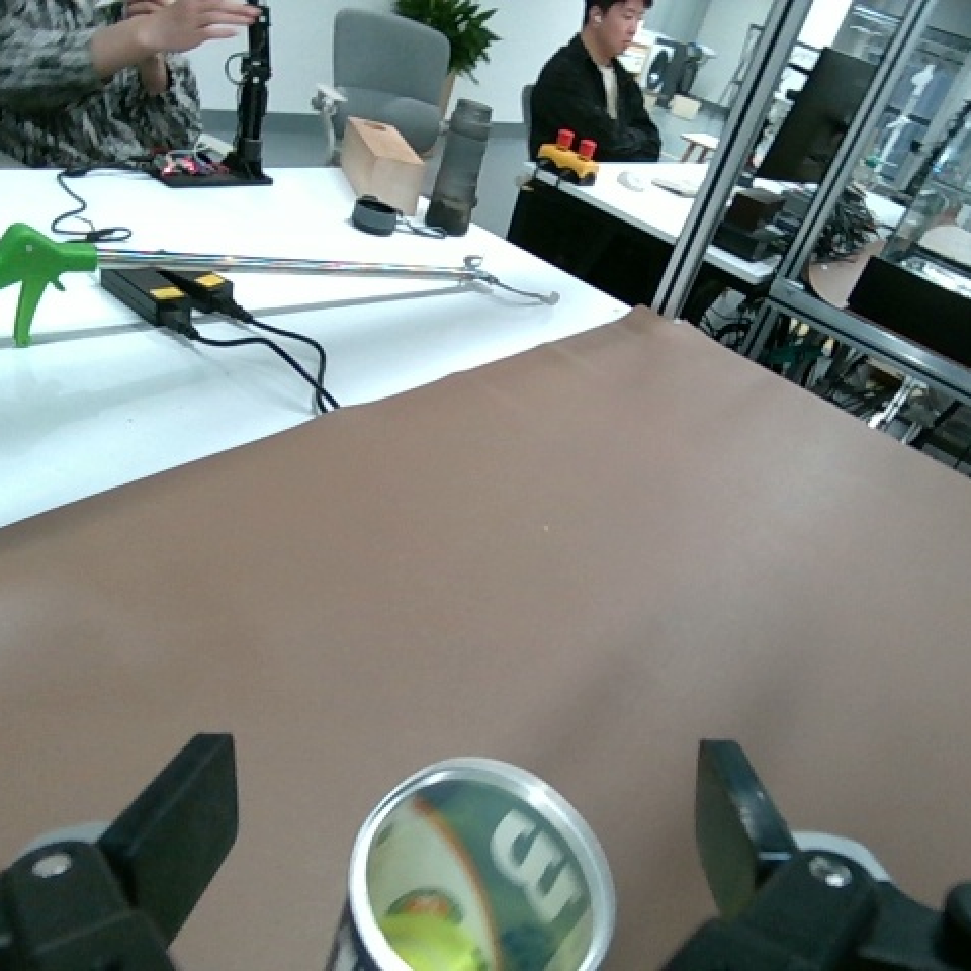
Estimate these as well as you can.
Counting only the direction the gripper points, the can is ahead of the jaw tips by 3.9 inches.
